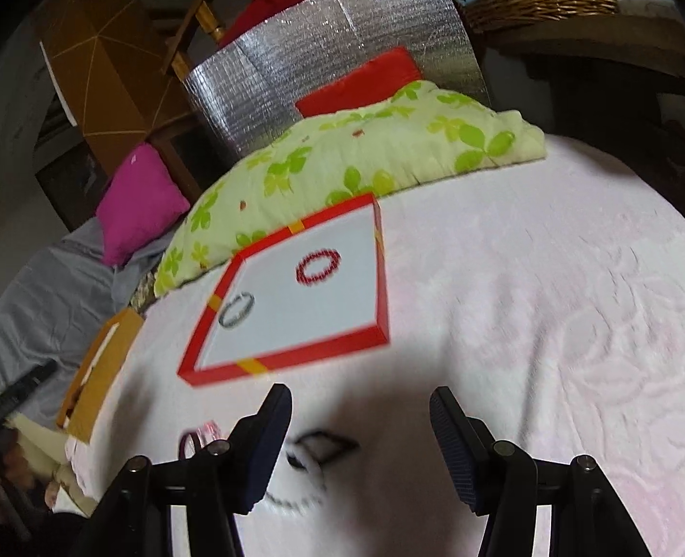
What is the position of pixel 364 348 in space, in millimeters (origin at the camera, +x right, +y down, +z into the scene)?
(19, 60, 248)

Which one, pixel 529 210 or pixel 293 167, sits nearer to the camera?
pixel 529 210

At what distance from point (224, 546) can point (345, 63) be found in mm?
1073

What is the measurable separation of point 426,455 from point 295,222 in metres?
0.43

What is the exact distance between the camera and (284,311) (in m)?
0.34

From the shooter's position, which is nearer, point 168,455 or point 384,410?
point 384,410

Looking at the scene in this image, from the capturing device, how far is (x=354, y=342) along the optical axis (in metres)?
0.24

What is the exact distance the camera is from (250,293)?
0.41m

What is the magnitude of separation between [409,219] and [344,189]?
13.8 centimetres

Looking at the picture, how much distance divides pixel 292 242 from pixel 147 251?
0.65 meters

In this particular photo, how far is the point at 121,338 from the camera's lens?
0.56 m

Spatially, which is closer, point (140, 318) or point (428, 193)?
point (428, 193)

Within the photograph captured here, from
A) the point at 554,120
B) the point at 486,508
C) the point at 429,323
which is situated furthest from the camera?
the point at 554,120

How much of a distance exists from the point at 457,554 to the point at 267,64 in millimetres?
1205

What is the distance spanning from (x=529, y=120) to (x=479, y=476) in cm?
107.9

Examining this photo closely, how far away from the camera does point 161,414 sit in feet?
1.06

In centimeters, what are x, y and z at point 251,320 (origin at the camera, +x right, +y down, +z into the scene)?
(-11.7, 5.2, 36.6)

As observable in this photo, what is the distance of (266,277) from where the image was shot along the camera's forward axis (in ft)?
1.43

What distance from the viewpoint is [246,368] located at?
0.922 ft

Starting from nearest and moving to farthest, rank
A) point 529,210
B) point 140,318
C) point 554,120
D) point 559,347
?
point 559,347, point 529,210, point 140,318, point 554,120

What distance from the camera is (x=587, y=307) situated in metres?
0.18

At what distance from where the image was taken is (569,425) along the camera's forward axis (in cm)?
12.9

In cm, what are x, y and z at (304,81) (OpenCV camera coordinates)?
(-13.8, -68.2, 85.4)
